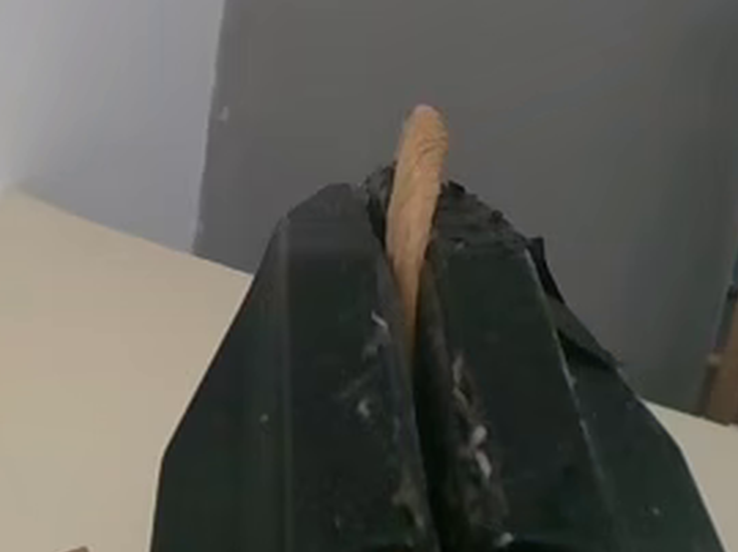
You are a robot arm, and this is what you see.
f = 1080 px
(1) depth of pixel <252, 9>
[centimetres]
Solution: Approximately 100.7 cm
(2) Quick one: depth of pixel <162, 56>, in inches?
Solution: Approximately 37.0 in
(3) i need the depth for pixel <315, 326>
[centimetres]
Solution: Approximately 7.0 cm
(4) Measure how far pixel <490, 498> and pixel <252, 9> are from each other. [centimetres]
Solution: Approximately 98.9 cm
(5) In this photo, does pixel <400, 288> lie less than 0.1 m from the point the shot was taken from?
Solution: Yes
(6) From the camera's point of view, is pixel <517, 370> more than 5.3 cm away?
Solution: Yes
